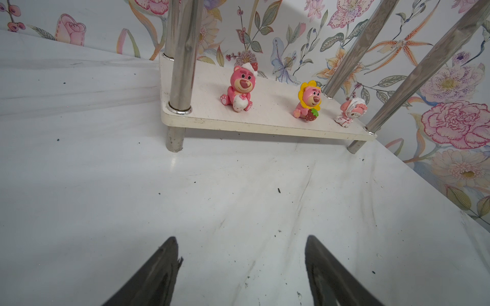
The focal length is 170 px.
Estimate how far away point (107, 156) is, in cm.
21.1
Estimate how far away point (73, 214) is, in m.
0.159
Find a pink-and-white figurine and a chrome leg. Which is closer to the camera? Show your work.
Pink-and-white figurine: pixel (354, 109), depth: about 36.2 cm
Chrome leg: pixel (444, 47), depth: about 32.4 cm
Comparison: 32.4 < 36.2
Closer: chrome leg
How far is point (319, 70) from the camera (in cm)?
76.5
